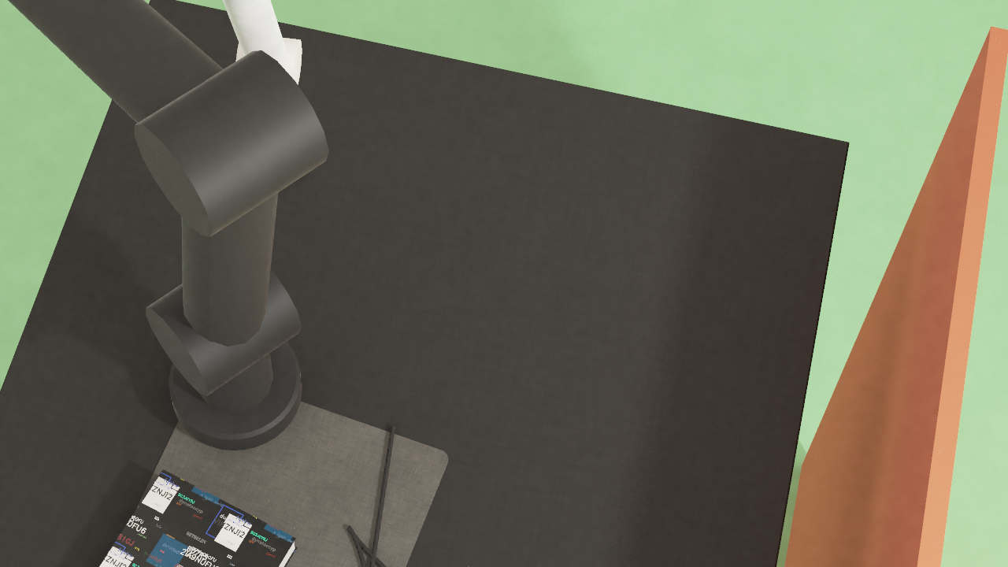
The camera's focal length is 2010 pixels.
Camera-to-spot at pixel 181,559 range (m)?
Answer: 2.0 m.
How far is the spot at pixel 167,493 from where the picture was taken (m)?
Answer: 2.0 m.
quick q: the spot at pixel 258,383 under 3 m from the cam?
Answer: Yep.
Measure how far the spot at pixel 894,433 and the spot at pixel 181,559 are from each other. I need it in m.
Answer: 0.7 m.
I'm trying to tell which is farther from the camera, the spot at pixel 206,169 or the spot at pixel 160,501.
Answer: The spot at pixel 160,501.
What's the distance from my viewpoint to the spot at pixel 529,144 (m)?
Answer: 2.2 m.
camera to the spot at pixel 894,433 distance pls
I need it in m.
Answer: 2.1 m.
